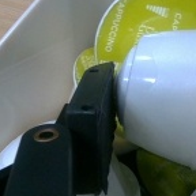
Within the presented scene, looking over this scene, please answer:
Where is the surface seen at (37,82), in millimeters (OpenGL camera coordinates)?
(-23, 6, -119)

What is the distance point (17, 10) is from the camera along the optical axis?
302 mm

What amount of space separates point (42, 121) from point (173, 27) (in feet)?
0.21

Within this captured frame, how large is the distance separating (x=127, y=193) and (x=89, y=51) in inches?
2.52

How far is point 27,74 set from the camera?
0.372 ft

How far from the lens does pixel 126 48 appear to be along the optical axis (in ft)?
0.36

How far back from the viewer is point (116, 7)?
10.6 centimetres

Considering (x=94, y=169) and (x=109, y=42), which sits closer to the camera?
(x=94, y=169)

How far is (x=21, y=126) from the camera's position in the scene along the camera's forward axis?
0.384 feet

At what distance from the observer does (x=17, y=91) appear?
0.364 feet

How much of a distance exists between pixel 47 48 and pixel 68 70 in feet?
0.06

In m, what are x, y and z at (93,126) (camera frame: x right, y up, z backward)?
(-0.001, -0.007, -0.072)

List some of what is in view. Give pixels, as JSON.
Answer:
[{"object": "white capsule", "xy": [176, 96]}]

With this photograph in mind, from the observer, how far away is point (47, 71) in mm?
121

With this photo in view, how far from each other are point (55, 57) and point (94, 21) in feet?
0.10

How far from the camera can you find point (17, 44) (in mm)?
105

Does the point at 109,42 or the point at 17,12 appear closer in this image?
the point at 109,42

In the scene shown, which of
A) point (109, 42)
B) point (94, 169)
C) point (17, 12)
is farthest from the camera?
point (17, 12)
